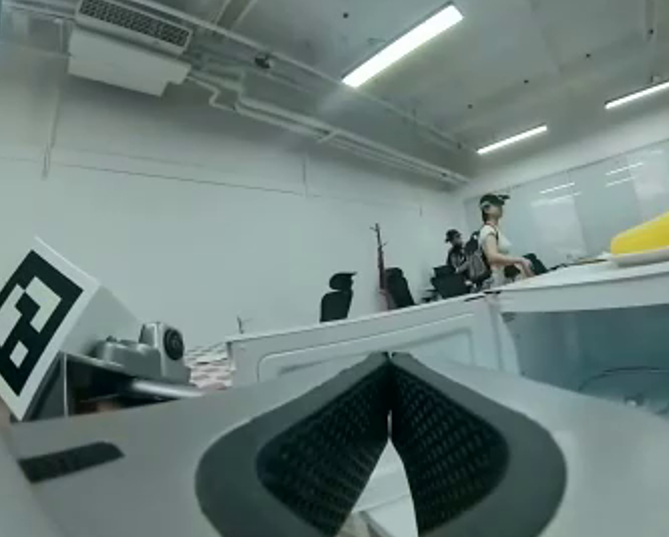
Along the camera's viewing axis, the point at (290,35) is 2.74 metres out.
Between the point at (629,57) and the point at (571,115), the one that comes first in depth is the point at (629,57).
The direct distance between the point at (290,35) and the point at (487,441) works out to 3.74 metres.
Of the point at (177,117) and the point at (487,441), the more distant from the viewpoint is the point at (177,117).
The depth at the point at (527,17) is 2.24 metres.
The segment joining the point at (280,258) and the point at (527,17) has a length of 4.07 metres.
